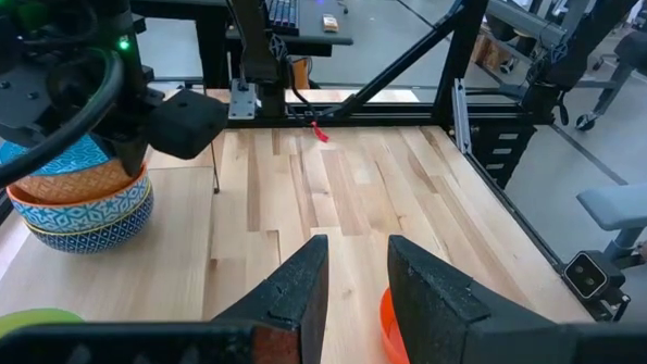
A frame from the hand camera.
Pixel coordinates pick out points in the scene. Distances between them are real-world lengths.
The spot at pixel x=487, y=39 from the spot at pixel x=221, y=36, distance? 311.6 centimetres
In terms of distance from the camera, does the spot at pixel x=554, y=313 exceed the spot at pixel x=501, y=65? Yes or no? No
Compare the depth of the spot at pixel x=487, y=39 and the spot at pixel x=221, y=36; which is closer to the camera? The spot at pixel x=221, y=36
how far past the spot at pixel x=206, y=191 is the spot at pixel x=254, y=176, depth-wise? 10.2 centimetres
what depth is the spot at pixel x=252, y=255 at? 45.1 centimetres
